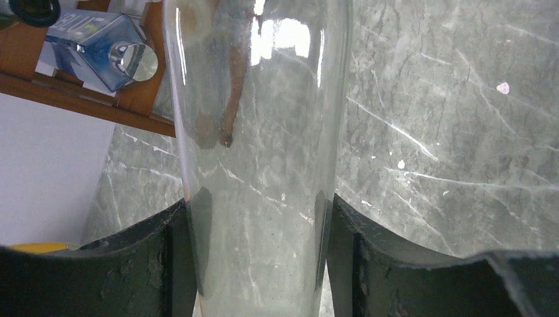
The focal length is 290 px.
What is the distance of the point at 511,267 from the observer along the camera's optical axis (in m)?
0.03

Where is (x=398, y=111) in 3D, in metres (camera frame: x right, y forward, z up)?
(0.123, 0.291, 0.050)

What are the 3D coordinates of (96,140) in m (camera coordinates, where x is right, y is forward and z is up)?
(-0.378, 0.585, 0.040)

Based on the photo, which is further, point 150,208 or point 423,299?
point 150,208

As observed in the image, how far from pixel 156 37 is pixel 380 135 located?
26.3 cm

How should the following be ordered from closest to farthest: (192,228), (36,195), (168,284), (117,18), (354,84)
1. (168,284)
2. (192,228)
3. (117,18)
4. (354,84)
5. (36,195)

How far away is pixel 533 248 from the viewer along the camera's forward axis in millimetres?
220

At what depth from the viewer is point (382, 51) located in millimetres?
310

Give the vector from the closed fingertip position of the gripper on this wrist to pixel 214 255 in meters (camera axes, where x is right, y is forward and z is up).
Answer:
(-0.019, -0.039, -0.020)

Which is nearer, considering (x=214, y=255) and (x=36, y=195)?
(x=214, y=255)

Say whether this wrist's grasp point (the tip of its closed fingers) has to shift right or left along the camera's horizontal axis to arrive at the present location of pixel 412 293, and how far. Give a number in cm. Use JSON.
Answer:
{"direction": "right", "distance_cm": 3.1}

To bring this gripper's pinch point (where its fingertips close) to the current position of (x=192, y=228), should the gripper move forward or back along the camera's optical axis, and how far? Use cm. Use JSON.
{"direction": "back", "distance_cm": 4.2}

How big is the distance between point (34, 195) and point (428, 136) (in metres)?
0.66

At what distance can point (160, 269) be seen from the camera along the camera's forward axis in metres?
0.08

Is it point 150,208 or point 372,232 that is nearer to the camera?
point 372,232

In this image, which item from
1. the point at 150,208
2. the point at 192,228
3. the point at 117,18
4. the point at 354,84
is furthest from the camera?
the point at 150,208

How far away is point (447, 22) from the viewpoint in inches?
10.91

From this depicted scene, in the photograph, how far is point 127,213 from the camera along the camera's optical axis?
0.53m

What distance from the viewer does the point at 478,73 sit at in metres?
0.26

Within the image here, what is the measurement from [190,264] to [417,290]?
0.08 meters

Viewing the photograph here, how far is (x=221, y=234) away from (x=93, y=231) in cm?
61.1

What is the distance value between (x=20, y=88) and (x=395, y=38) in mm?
354

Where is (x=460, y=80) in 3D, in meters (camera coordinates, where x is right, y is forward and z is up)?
(0.170, 0.264, 0.074)

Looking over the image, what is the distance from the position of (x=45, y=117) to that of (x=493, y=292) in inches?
26.04

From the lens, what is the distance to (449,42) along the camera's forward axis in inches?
10.79

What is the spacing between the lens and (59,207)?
1.858 ft

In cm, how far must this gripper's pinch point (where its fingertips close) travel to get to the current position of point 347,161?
18.3
